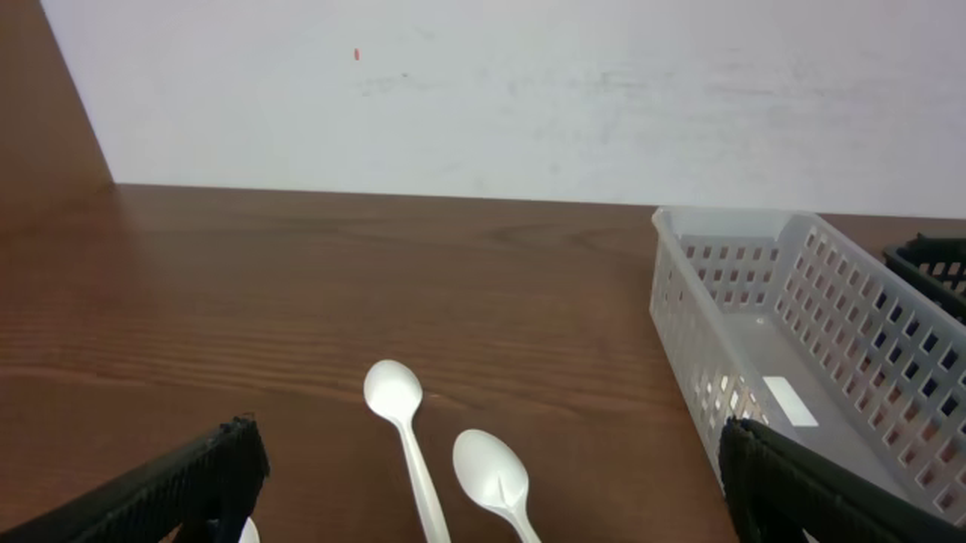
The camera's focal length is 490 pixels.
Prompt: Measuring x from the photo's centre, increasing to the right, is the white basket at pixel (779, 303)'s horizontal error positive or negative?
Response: positive

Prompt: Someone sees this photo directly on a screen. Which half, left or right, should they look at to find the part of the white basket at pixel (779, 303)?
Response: right

